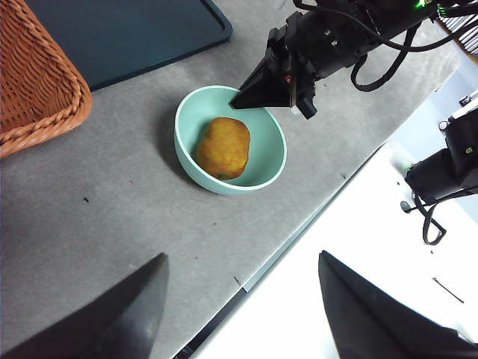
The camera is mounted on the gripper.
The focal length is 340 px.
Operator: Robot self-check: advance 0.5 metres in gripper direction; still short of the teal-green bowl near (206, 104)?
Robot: No
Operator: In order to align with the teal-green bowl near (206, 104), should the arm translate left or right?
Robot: left
